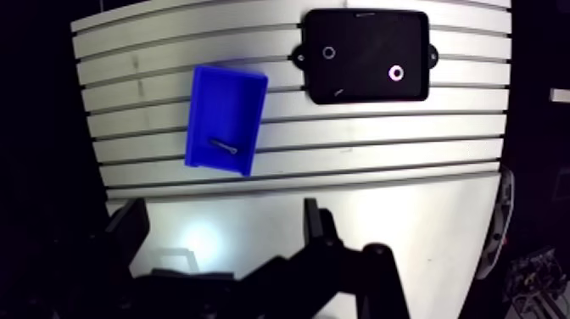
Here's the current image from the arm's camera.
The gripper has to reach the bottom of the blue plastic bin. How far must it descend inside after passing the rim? 7.2 cm.
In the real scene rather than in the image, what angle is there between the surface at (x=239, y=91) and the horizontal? 4 degrees.
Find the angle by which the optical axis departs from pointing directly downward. 20 degrees.
